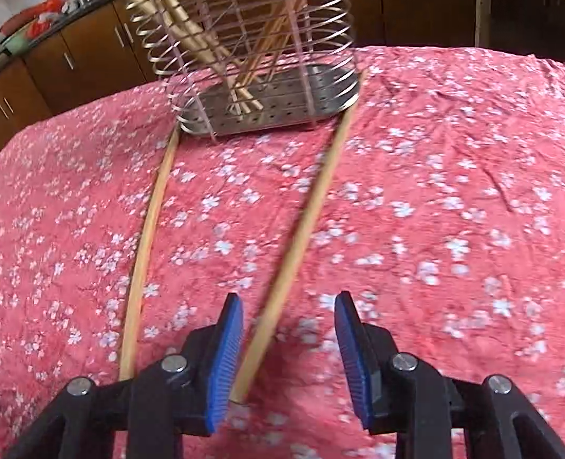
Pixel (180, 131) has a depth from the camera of 10 in.
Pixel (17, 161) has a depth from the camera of 13 in.
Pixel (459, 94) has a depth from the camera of 8 in.
